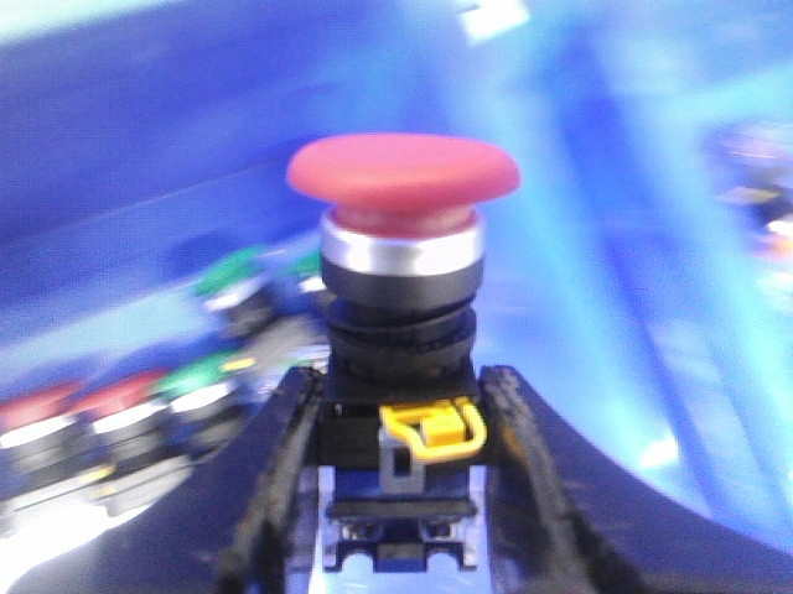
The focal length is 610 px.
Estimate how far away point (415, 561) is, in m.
0.11
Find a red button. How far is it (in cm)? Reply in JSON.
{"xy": [392, 185], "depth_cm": 9.3}
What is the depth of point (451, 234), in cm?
9.9
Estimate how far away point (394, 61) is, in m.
0.21
